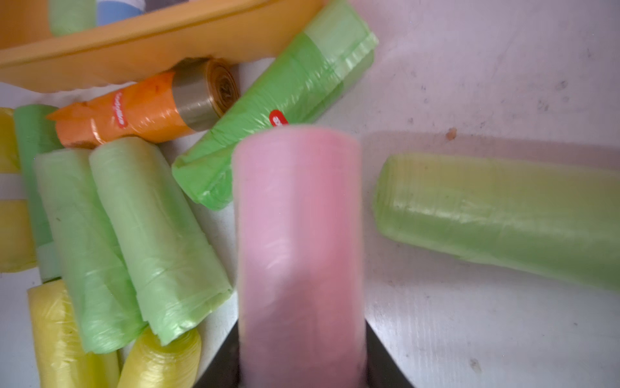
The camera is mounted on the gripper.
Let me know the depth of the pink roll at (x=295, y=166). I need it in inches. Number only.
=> 2.8
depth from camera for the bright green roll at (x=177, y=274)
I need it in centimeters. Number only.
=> 14.4
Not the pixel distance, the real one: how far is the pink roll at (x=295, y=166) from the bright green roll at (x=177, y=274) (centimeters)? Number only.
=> 12.2
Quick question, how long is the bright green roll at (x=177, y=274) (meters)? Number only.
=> 0.136
